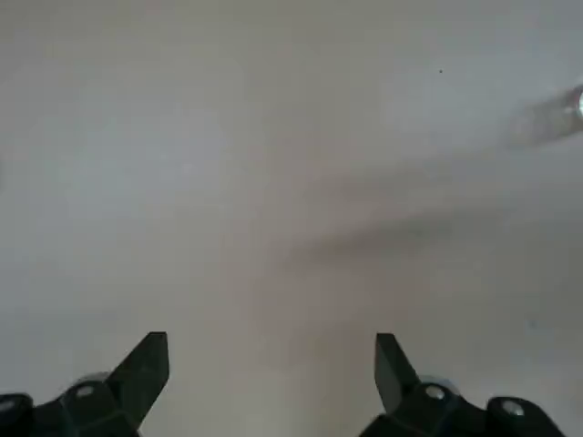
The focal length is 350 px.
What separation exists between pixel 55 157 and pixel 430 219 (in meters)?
0.522

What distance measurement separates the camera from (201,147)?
0.473m

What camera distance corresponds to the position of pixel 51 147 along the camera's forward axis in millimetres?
464

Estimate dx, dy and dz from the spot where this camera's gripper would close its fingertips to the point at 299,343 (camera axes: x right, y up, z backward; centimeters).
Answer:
(1.7, -12.8, -36.9)

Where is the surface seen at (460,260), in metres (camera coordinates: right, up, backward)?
(0.246, -0.055, -0.518)

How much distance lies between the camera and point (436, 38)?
18.37 inches

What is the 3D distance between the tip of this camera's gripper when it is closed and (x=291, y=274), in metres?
0.353

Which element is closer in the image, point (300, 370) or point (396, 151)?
point (396, 151)

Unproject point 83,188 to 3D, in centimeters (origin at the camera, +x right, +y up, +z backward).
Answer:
(-28.3, 4.7, -47.4)

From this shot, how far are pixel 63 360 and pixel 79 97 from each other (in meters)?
0.371

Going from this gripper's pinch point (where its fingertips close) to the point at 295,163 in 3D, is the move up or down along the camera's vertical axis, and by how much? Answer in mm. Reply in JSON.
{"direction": "up", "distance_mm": 133}

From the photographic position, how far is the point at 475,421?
0.305 ft

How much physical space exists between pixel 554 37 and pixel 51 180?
0.707 m

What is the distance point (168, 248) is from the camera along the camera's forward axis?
0.492m

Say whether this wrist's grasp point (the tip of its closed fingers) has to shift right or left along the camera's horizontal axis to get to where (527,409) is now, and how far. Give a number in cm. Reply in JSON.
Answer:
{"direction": "right", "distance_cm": 6.7}

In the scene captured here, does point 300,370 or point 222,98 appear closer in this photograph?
point 222,98

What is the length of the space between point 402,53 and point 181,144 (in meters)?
0.318

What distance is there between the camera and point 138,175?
0.475 m

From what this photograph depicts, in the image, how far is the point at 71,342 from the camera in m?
0.506

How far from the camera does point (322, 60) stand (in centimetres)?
46.4

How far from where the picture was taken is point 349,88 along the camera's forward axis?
1.546 ft

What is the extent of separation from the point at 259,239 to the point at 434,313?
28.6 centimetres

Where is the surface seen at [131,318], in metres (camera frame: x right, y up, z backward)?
(-0.232, -0.136, -0.505)

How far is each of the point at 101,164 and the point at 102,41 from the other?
0.156 meters

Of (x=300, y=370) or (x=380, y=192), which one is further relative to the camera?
(x=300, y=370)
